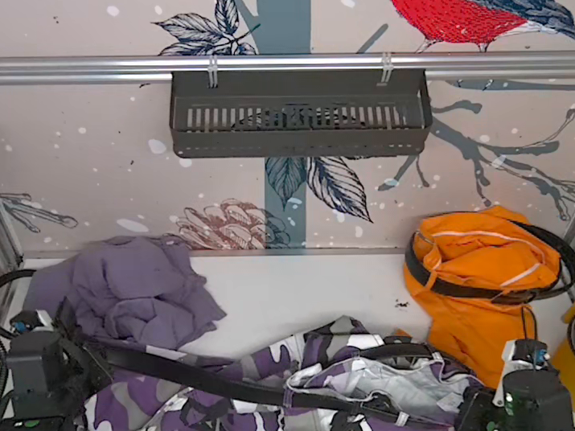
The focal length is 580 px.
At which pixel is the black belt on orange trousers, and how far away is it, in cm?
(543, 291), 110.1 cm
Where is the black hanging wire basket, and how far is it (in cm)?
(214, 114), 95.8 cm
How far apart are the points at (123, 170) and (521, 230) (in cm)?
79.4
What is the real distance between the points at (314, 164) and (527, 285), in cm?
46.6
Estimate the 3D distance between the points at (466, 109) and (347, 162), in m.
0.23
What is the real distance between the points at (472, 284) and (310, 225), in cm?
35.2
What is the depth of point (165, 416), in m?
0.92
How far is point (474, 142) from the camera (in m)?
1.09
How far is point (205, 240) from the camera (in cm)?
125.7
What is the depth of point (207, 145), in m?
0.93
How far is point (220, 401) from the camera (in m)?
0.94
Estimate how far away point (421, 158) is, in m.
1.12
